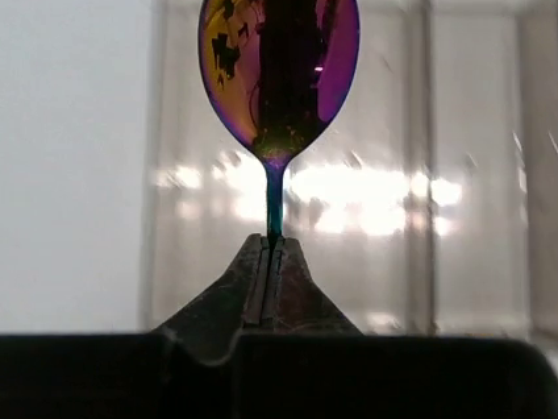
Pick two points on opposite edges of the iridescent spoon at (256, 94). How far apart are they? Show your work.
True size ≈ 3.5 cm
Edges: (208, 94), (346, 94)
Size in pixels = 346 - 208 = 138 px
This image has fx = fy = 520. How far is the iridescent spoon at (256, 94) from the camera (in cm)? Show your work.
Depth = focal length · true size / size in pixels = 520 · 3.5 / 138 = 13.2 cm
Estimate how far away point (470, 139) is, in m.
0.35
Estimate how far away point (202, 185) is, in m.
0.35
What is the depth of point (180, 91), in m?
0.36
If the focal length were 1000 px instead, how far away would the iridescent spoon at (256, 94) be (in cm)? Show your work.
Depth = focal length · true size / size in pixels = 1000 · 3.5 / 138 = 25.4 cm
